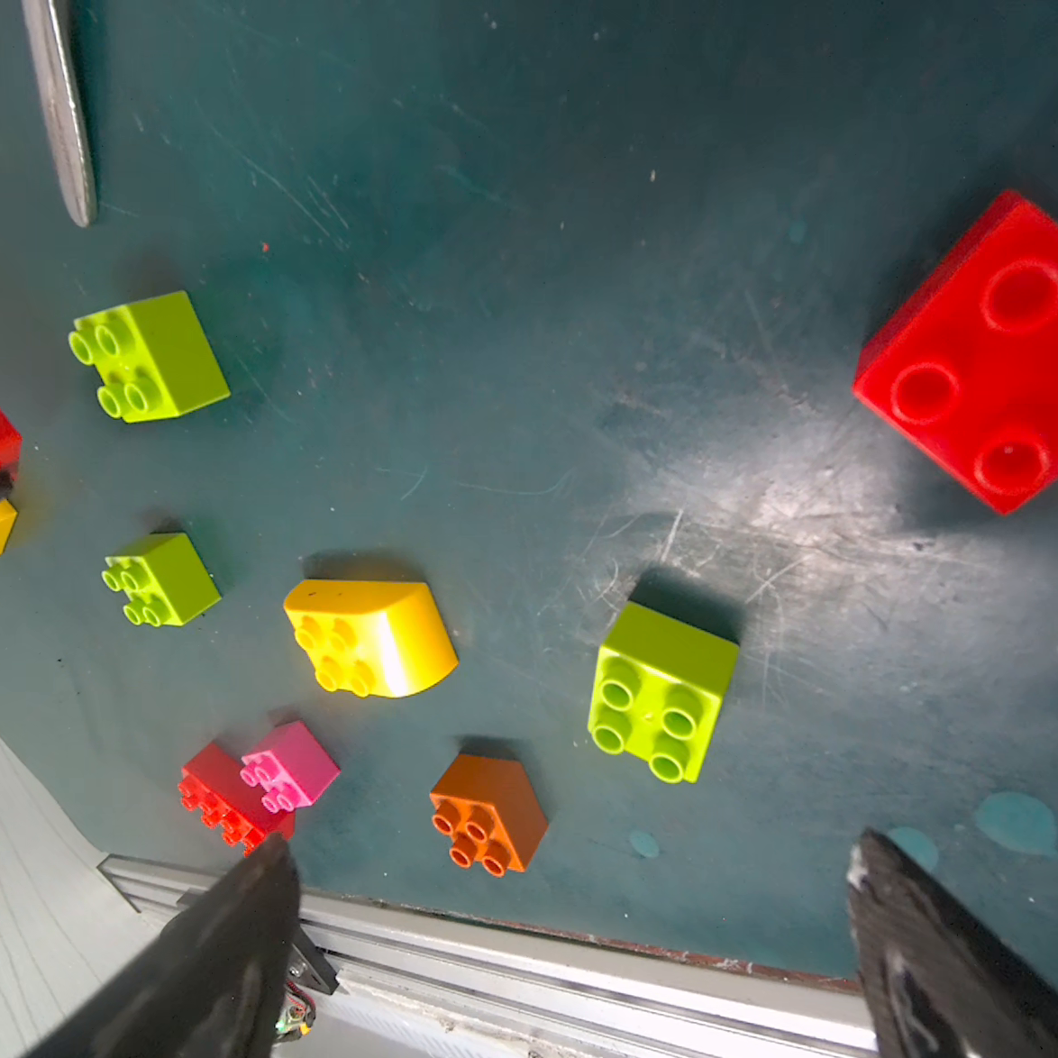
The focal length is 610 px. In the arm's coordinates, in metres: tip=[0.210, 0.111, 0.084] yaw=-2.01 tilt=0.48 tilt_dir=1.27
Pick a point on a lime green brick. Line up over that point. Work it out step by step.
Lime green brick: pixel (668, 666)
Where the gripper would land: (700, 604)
Offset right in the picture: about -0.002 m
Offset up in the picture: about -0.009 m
Picture right, in the arm's axes = (cos(yaw), sin(yaw)) = (cos(-2.01), sin(-2.01)) = (-0.425, -0.905)
Picture up, in the arm's axes = (-sin(yaw), cos(yaw)) = (0.905, -0.425)
Move = offset right * picture right + offset up * picture up = -0.002 * (-0.425, -0.905) + (-0.009) * (0.905, -0.425) = (-0.007, 0.006) m
Goal = tip + move = (0.210, 0.111) + (-0.007, 0.006) = (0.203, 0.117) m
Distance to move = sqrt((-0.007)^2 + 0.006^2) = 0.009 m
Lined up already (within 0.02 m)? 0.009 < 0.02, so yes
